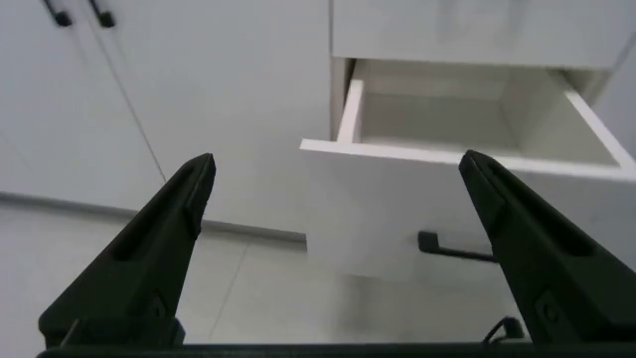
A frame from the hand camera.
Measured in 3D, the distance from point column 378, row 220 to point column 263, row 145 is 33 centimeters.
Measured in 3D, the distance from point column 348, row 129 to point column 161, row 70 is 36 centimeters.
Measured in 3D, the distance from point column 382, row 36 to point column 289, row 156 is 27 centimeters.
